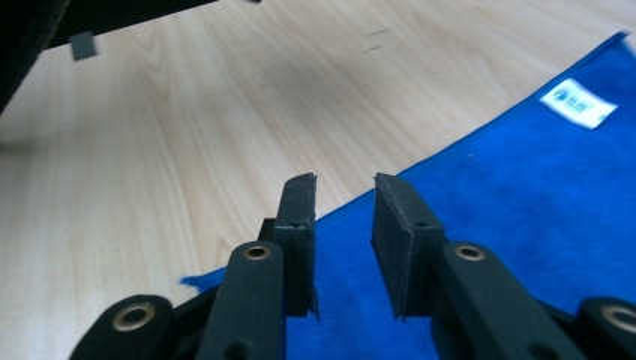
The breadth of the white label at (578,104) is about 22 millimeters.
